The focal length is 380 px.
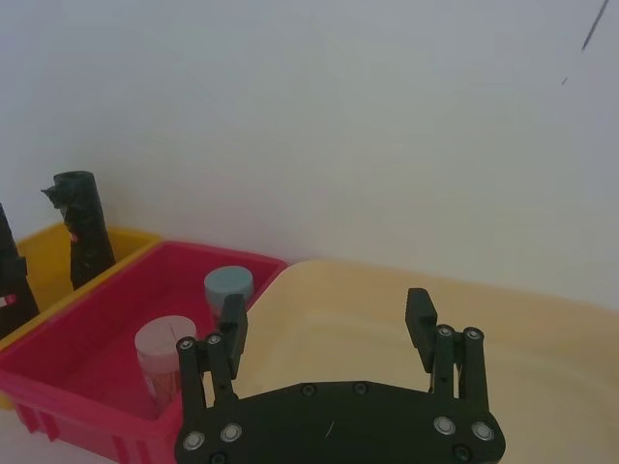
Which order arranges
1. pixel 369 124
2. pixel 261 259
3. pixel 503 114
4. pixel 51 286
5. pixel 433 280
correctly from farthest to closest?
pixel 51 286
pixel 261 259
pixel 433 280
pixel 369 124
pixel 503 114

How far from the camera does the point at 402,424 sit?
103 mm

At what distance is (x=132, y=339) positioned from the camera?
41.8 centimetres

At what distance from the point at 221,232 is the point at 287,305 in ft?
0.440

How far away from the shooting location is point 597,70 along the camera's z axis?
0.276 metres

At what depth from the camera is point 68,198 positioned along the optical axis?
0.423 metres

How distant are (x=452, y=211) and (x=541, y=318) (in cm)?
14.2

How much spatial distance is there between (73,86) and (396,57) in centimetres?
39.0

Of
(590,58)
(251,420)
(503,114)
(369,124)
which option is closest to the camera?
(251,420)

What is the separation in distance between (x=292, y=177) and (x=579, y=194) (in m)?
0.272

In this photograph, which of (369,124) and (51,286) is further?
(51,286)

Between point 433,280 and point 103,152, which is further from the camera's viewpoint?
point 103,152

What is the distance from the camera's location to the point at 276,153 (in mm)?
414

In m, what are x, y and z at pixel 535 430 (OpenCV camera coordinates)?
(0.193, 0.172, 0.325)

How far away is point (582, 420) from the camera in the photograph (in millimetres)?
334

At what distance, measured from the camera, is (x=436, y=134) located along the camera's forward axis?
34.7 cm

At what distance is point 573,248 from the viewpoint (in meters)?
0.348

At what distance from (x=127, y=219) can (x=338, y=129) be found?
33.4cm

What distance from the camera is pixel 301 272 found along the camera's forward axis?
42.9 centimetres

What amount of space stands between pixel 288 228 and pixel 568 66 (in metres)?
0.302

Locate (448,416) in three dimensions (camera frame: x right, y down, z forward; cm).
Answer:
(3.8, 5.2, 10.5)

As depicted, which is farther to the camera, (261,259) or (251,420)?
(261,259)

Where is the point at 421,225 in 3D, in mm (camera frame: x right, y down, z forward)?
(114, -7, 394)
